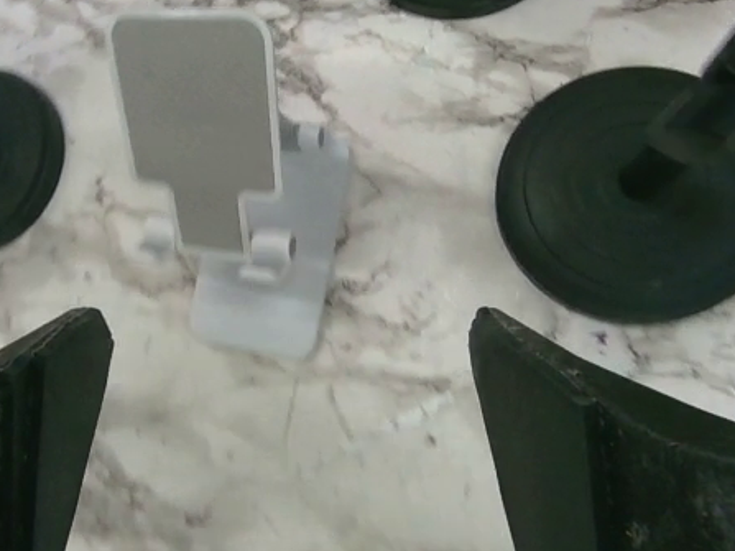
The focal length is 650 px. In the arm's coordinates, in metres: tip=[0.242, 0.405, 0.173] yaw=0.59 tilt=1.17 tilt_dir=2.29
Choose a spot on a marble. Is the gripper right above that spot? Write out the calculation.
Marble: at (318, 494)
Going straight down, the gripper lands at: (402, 376)
Error right in the image ≈ -0.041 m
Error up in the image ≈ -0.051 m
Image right, in the arm's axes = (cos(yaw), sin(yaw)) = (cos(0.59), sin(0.59)) = (0.831, 0.556)
Image up, in the arm's axes = (-sin(yaw), cos(yaw)) = (-0.556, 0.831)
Move = error right × image right + error up × image up = -0.041 × (0.831, 0.556) + (-0.051) × (-0.556, 0.831) = (-0.006, -0.065) m
Target = tip + move = (0.242, 0.405) + (-0.006, -0.065) = (0.236, 0.340) m
Distance to move = √((-0.006)² + (-0.065)²) = 0.065 m
Lined up (within 0.02 m)? 0.065 ≥ 0.02, so no
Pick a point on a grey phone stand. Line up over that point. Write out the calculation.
Grey phone stand: at (257, 181)
Going straight down, the gripper lands at: (402, 376)
Error right in the image ≈ -0.035 m
Error up in the image ≈ 0.065 m
Image right, in the arm's axes = (cos(yaw), sin(yaw)) = (cos(0.59), sin(0.59)) = (0.831, 0.556)
Image up, in the arm's axes = (-sin(yaw), cos(yaw)) = (-0.556, 0.831)
Move = error right × image right + error up × image up = -0.035 × (0.831, 0.556) + 0.065 × (-0.556, 0.831) = (-0.065, 0.035) m
Target = tip + move = (0.242, 0.405) + (-0.065, 0.035) = (0.177, 0.440) m
Distance to move = √((-0.065)² + 0.035²) = 0.074 m
Lined up before moving (within 0.02 m)? 0.074 ≥ 0.02, so no
